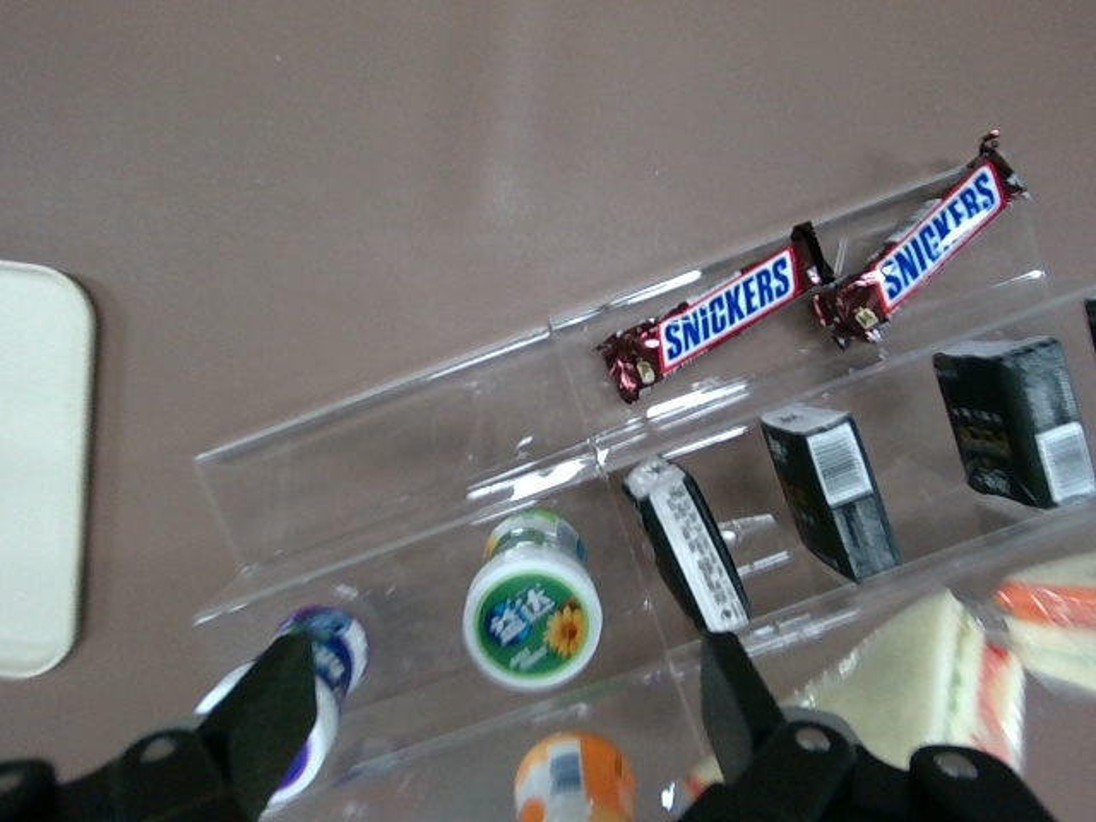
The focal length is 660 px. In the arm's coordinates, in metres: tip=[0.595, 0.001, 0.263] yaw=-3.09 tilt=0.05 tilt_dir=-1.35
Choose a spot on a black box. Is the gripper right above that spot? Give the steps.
Black box: pixel (689, 542)
Going straight down, the gripper lands at: (546, 461)
Gap right in the image ≈ 0.066 m
Gap up in the image ≈ -0.015 m
Image right, in the arm's axes = (cos(yaw), sin(yaw)) = (cos(-3.09), sin(-3.09)) = (-0.999, -0.052)
Image up, in the arm's axes = (-sin(yaw), cos(yaw)) = (0.052, -0.999)
Move = gap right × image right + gap up × image up = 0.066 × (-0.999, -0.052) + (-0.015) × (0.052, -0.999) = (-0.067, 0.012) m
New position = tip + move = (0.595, 0.001) + (-0.067, 0.012) = (0.528, 0.013) m
Length of the move = √((-0.067)² + 0.012²) = 0.068 m
Lined up (within 0.02 m)? 0.068 ≥ 0.02, so no
